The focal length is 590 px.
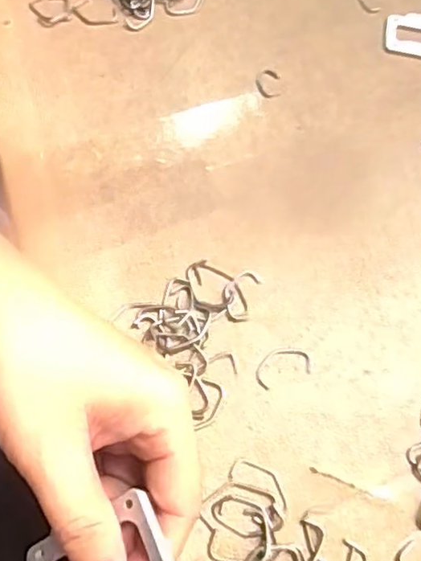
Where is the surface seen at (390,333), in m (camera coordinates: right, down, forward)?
(0.101, 0.029, 0.335)

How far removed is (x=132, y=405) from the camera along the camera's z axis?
0.682 feet

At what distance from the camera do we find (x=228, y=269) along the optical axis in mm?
344

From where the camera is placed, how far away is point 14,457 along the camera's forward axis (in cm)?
20.2

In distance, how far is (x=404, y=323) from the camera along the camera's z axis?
1.109 feet

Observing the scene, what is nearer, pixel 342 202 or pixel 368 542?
pixel 368 542

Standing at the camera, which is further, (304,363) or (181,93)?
(181,93)

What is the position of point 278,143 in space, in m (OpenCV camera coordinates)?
(0.044, -0.088, 0.375)

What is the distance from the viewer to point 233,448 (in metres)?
0.309

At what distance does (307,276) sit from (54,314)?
0.171m

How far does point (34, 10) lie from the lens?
1.314ft

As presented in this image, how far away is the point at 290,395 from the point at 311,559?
0.077 metres

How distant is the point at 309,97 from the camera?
392mm

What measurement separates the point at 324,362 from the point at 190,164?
0.143 metres

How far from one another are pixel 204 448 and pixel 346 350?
3.66 inches

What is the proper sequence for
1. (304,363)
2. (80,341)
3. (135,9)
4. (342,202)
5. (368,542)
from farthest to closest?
(135,9) → (342,202) → (304,363) → (368,542) → (80,341)

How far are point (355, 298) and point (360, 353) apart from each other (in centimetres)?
3.2

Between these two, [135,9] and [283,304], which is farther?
[135,9]

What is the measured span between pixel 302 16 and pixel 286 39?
0.027 metres

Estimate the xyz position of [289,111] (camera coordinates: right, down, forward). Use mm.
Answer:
(53, -113, 387)

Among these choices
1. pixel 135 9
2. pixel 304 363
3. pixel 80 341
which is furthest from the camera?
pixel 135 9

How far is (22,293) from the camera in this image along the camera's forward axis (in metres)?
0.219

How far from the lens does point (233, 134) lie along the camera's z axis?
37.3 centimetres
